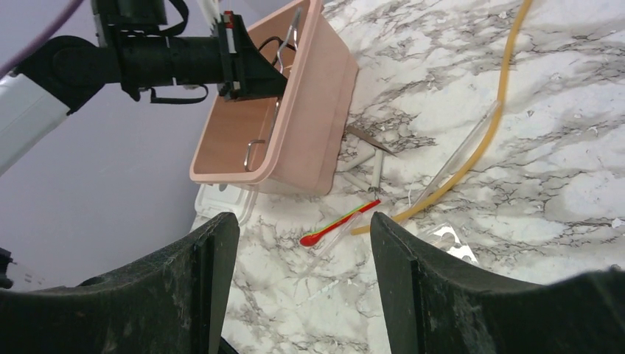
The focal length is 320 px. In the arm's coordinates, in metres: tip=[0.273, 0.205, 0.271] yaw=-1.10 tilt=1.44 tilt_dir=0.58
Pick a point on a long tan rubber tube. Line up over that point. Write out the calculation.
Long tan rubber tube: at (504, 73)
Spot straight below the gripper: (478, 295)
Error right in the picture ~ 0.094 m
Error up in the picture ~ 0.237 m
Picture right, in the arm's axes = (cos(yaw), sin(yaw)) = (cos(-1.10), sin(-1.10)) = (0.454, -0.891)
Picture up, in the arm's axes = (-sin(yaw), cos(yaw)) = (0.891, 0.454)
Move = error right * picture right + error up * picture up = 0.094 * (0.454, -0.891) + 0.237 * (0.891, 0.454) = (0.254, 0.024) m
New position = tip + move = (0.273, 0.205) + (0.254, 0.024) = (0.527, 0.229) m
Distance to move = sqrt(0.254**2 + 0.024**2) = 0.255 m
Lined up before moving (within 0.02 m)? 0.255 >= 0.02, so no
